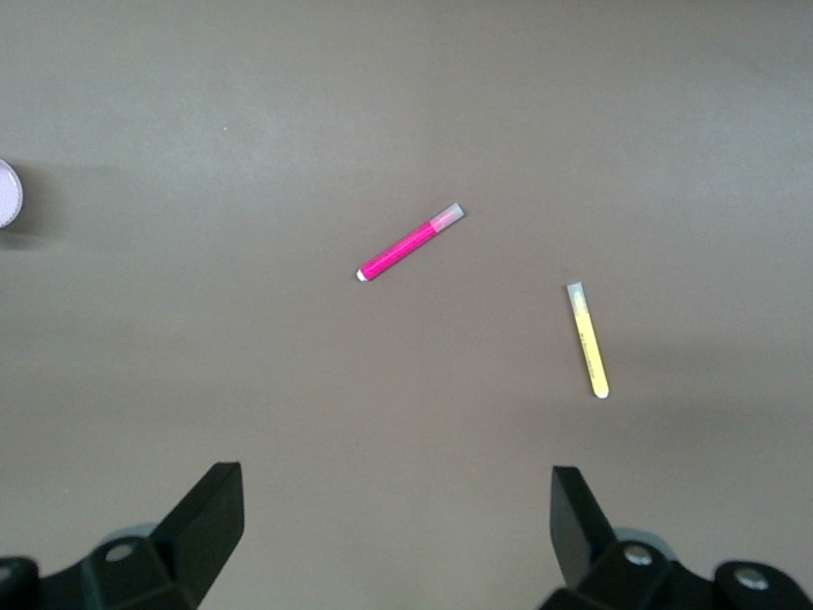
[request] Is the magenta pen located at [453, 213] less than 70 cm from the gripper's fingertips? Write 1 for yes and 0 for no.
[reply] 1
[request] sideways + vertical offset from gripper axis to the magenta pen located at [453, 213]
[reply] right by 3.2 cm, up by 9.1 cm
